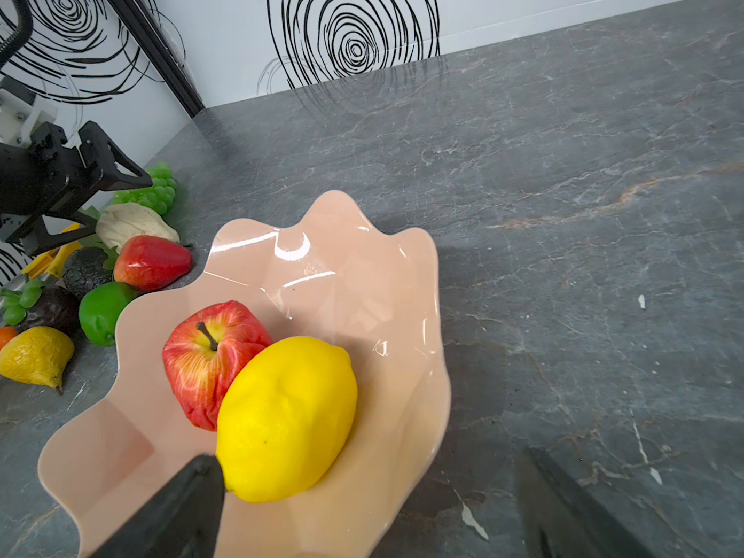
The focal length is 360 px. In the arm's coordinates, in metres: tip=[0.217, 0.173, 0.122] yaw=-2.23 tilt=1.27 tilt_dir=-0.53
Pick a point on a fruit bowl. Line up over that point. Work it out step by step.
Fruit bowl: at (331, 280)
Going straight down, the gripper lands at: (454, 546)
Error right in the picture ≈ -0.063 m
Error up in the picture ≈ 0.158 m
Picture right, in the arm's axes = (cos(yaw), sin(yaw)) = (cos(-2.23), sin(-2.23)) = (-0.612, -0.790)
Picture up, in the arm's axes = (-sin(yaw), cos(yaw)) = (0.790, -0.612)
Move = error right × picture right + error up × picture up = -0.063 × (-0.612, -0.790) + 0.158 × (0.790, -0.612) = (0.163, -0.047) m
Goal = tip + move = (0.217, 0.173) + (0.163, -0.047) = (0.380, 0.126) m
Distance to move = √(0.163² + (-0.047)²) = 0.170 m
Already lined up (within 0.02 m)? 0.170 ≥ 0.02, so no
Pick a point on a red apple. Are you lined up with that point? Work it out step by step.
Red apple: at (217, 340)
Going straight down, the gripper lands at: (454, 546)
Error right in the picture ≈ -0.114 m
Error up in the picture ≈ 0.092 m
Picture right, in the arm's axes = (cos(yaw), sin(yaw)) = (cos(-2.23), sin(-2.23)) = (-0.612, -0.790)
Picture up, in the arm's axes = (-sin(yaw), cos(yaw)) = (0.790, -0.612)
Move = error right × picture right + error up × picture up = -0.114 × (-0.612, -0.790) + 0.092 × (0.790, -0.612) = (0.142, 0.034) m
Goal = tip + move = (0.217, 0.173) + (0.142, 0.034) = (0.359, 0.207) m
Distance to move = √(0.142² + 0.034²) = 0.146 m
Lined up (within 0.02 m)? 0.146 ≥ 0.02, so no
